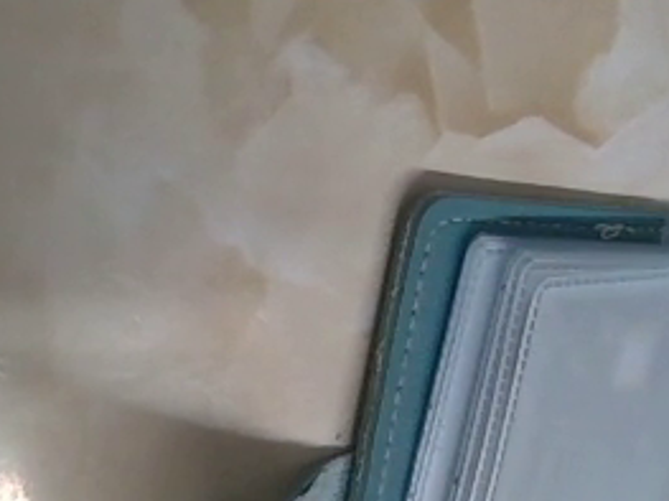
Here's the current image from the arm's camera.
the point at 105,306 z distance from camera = 12 centimeters
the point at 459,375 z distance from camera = 15 centimeters
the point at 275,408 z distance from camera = 14 centimeters
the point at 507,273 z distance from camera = 15 centimeters
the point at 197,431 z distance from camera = 14 centimeters
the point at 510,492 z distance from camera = 16 centimeters
